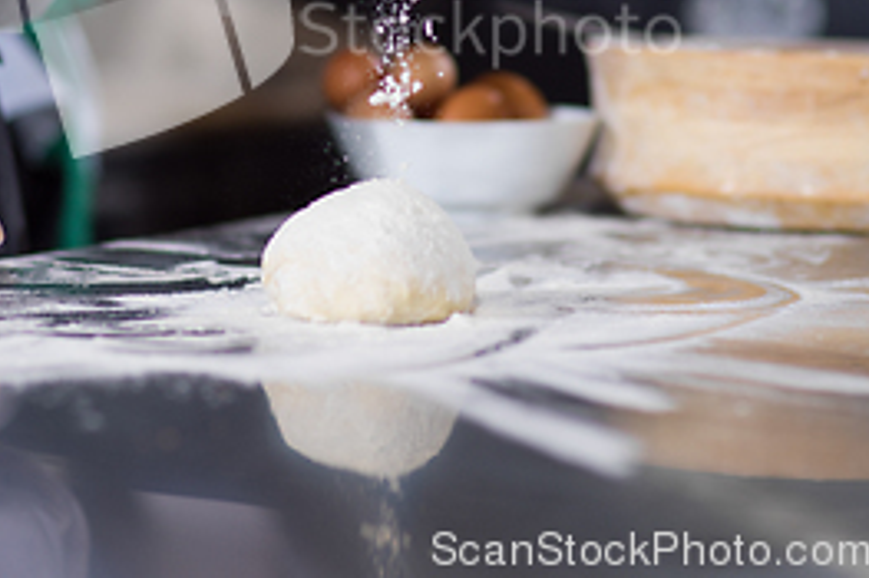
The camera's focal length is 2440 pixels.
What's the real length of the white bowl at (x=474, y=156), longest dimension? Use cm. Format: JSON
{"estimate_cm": 14.3}

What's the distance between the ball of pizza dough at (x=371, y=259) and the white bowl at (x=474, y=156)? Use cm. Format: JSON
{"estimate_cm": 29.4}

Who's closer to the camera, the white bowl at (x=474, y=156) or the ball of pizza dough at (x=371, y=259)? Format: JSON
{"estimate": "ball of pizza dough"}

